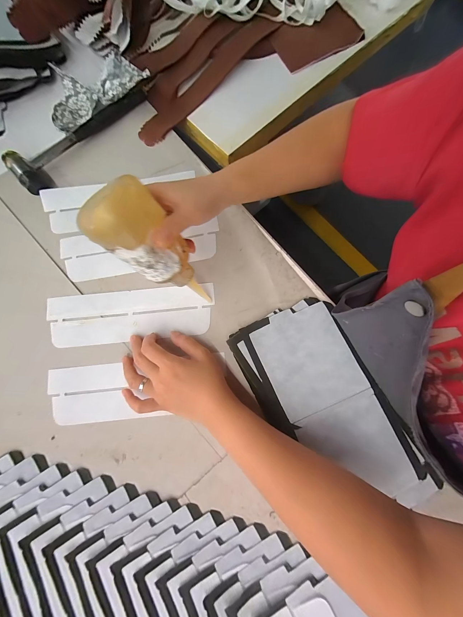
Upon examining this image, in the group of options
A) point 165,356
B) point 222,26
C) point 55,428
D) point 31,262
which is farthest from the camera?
point 222,26

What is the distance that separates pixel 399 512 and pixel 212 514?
0.628 ft

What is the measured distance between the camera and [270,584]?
24.7 centimetres

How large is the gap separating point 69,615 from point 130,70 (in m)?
0.683

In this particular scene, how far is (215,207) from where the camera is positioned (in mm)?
249

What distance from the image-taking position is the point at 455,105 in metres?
0.141

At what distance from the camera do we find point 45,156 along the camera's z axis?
1.096 ft

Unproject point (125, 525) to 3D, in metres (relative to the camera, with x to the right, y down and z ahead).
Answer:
(-0.120, 0.245, 0.259)

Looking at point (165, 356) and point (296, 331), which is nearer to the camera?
point (165, 356)

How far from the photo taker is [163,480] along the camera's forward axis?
270 mm

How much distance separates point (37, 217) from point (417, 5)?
745 mm

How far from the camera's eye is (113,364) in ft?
0.967

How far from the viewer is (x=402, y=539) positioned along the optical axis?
16.9cm

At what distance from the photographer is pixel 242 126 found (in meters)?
0.351

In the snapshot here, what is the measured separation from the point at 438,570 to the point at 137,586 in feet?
0.922

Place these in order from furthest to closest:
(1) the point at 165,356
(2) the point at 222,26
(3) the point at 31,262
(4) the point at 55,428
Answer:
(2) the point at 222,26 → (3) the point at 31,262 → (4) the point at 55,428 → (1) the point at 165,356

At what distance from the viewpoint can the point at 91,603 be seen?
242mm

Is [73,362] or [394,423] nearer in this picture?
[394,423]

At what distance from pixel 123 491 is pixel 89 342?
184mm

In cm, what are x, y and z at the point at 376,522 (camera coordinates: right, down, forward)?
(11.4, 16.7, 17.7)

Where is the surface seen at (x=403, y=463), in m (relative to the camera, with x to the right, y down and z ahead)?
(0.197, 0.176, 0.258)

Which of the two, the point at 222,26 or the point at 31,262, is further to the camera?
the point at 222,26

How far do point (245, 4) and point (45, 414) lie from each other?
2.237 ft
